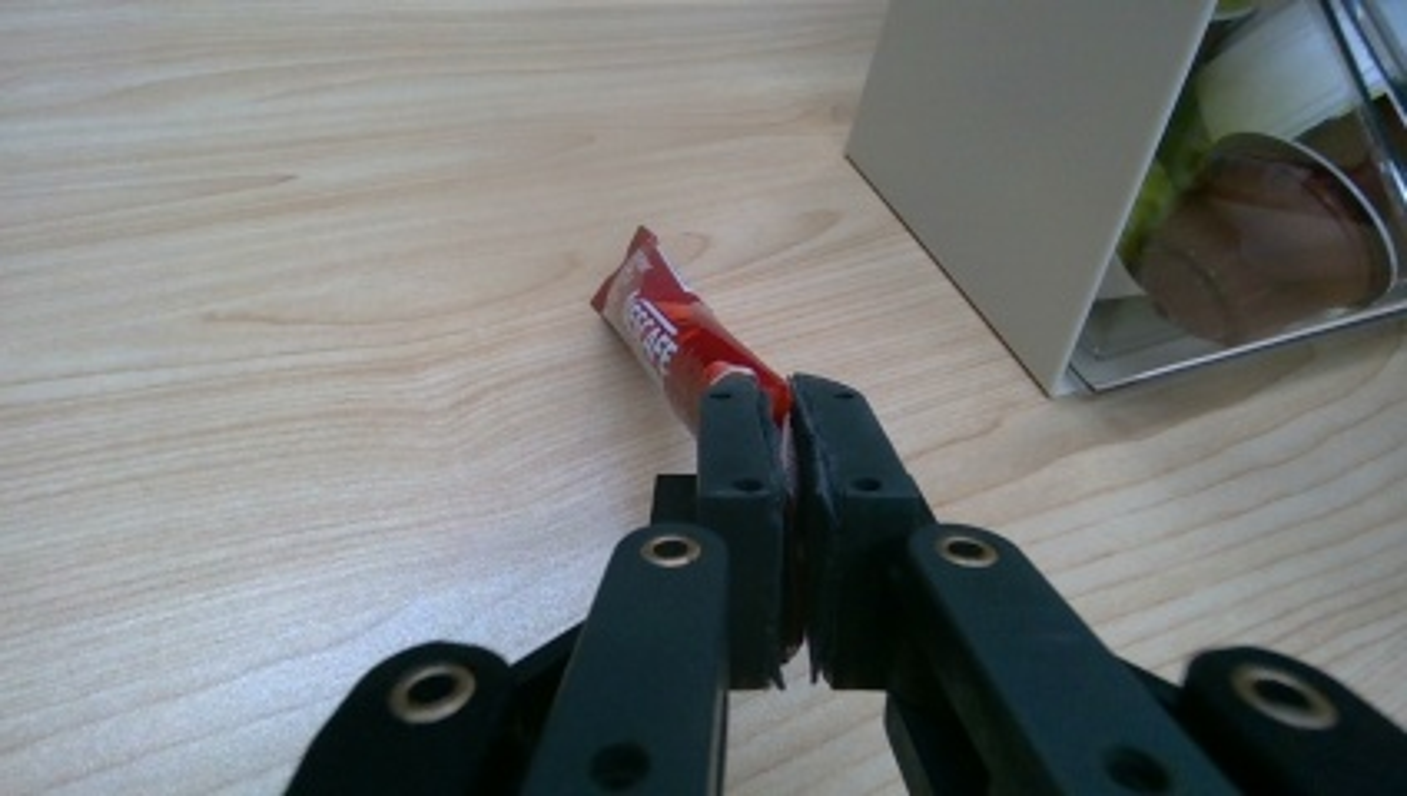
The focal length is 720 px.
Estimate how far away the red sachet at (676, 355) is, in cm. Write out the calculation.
True span ≈ 1.7 cm
Edges: (655, 374), (715, 321)
Span in the image = sqrt((715 - 655)^2 + (374 - 321)^2) = 80 px
Distance from the camera = focal length * true span / span in the image = 720 * 1.7 / 80 = 15.3 cm
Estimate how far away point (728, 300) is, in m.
0.215
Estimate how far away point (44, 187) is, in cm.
20.6
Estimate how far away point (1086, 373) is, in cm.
20.4
